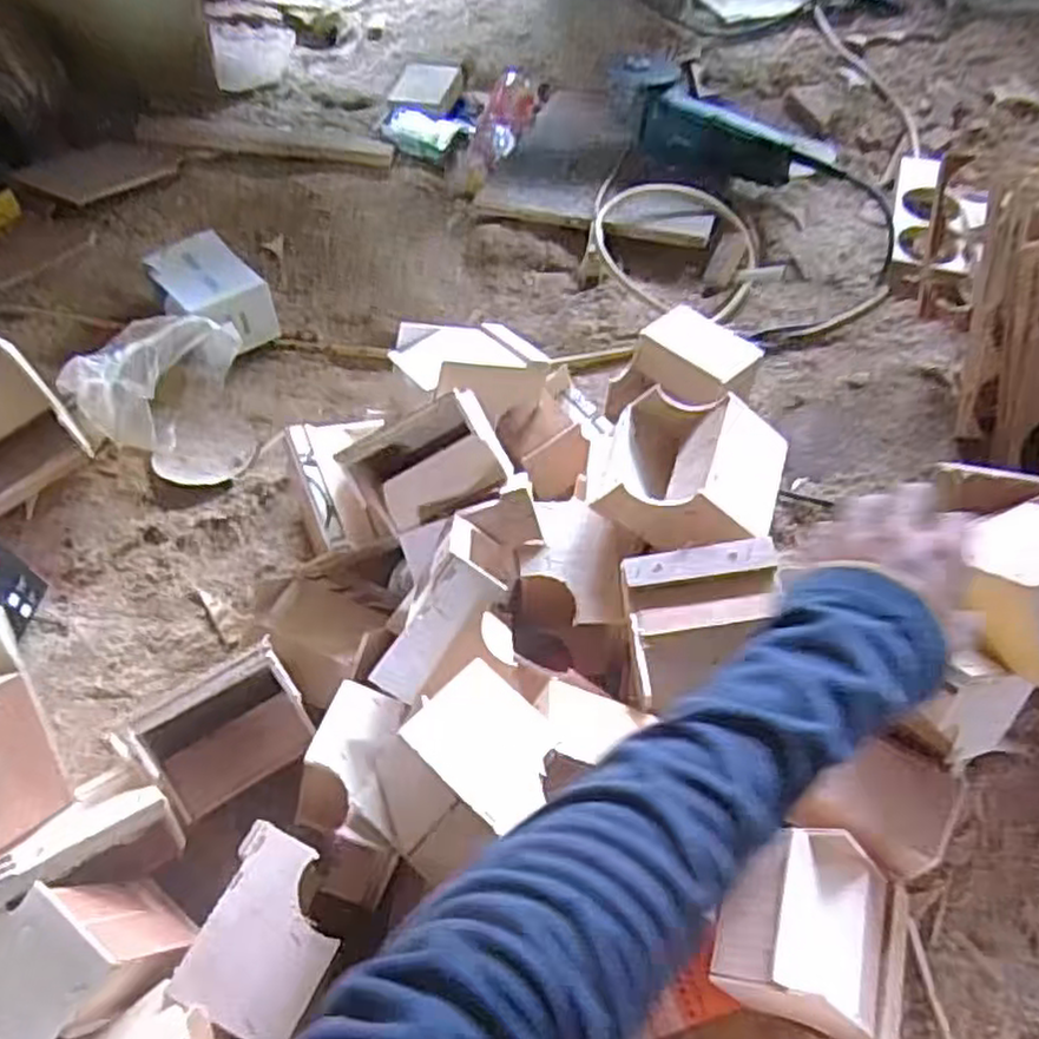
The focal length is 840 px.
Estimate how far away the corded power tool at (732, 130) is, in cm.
100.3
